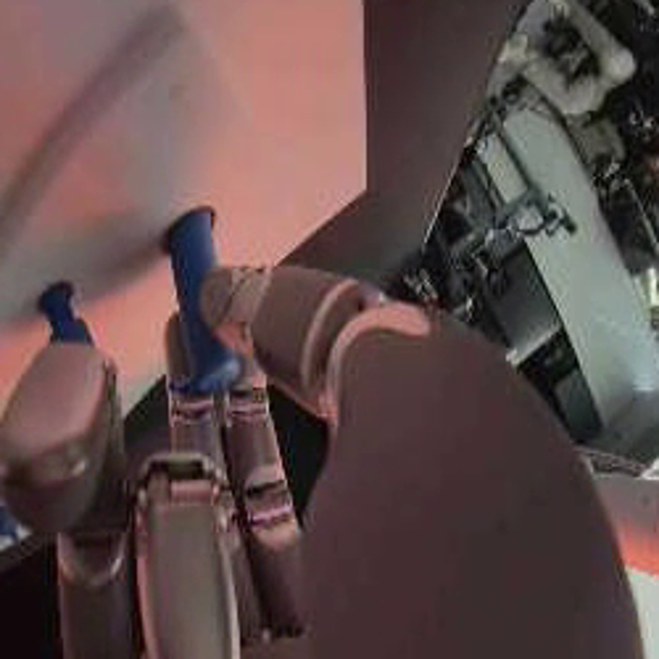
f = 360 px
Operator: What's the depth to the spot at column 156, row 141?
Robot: 87 millimetres
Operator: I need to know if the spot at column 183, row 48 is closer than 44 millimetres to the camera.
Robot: no
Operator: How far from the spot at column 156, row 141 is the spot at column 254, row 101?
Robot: 34 millimetres
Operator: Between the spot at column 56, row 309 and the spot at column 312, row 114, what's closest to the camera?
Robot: the spot at column 56, row 309
